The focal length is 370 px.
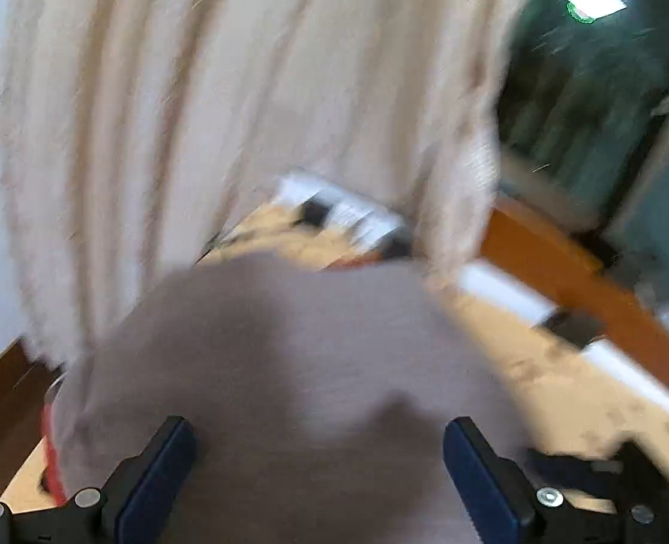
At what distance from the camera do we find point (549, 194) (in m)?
0.596

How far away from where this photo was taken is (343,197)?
56.3 cm

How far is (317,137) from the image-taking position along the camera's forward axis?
1.774 ft

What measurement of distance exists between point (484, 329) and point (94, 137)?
699mm

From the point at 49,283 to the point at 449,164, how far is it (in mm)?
834

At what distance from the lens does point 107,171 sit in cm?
52.5

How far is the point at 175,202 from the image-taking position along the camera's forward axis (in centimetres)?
53.2

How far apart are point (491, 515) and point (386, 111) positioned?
1.604ft

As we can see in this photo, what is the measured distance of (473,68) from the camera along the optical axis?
36.8 centimetres

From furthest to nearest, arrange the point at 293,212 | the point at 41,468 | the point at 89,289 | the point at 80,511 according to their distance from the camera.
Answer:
the point at 89,289 → the point at 293,212 → the point at 41,468 → the point at 80,511

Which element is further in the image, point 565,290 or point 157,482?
point 565,290

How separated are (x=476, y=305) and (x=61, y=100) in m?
0.759

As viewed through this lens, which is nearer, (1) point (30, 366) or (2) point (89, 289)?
(2) point (89, 289)

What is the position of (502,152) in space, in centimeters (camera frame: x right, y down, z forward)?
(30.9, -22.8, 60.9)

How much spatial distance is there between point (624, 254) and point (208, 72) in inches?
27.00

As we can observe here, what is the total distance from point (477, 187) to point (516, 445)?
40.9cm

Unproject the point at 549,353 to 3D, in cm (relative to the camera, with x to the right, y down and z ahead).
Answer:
(36.8, 12.7, 53.9)

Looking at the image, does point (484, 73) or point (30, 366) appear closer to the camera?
point (484, 73)

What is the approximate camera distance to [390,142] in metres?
0.491

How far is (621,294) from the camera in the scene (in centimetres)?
52.8

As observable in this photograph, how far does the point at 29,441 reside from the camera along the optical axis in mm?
688

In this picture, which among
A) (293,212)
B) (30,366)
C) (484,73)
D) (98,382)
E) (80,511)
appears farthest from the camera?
(30,366)

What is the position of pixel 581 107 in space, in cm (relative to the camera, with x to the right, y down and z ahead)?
(52.1, -36.7, 59.9)
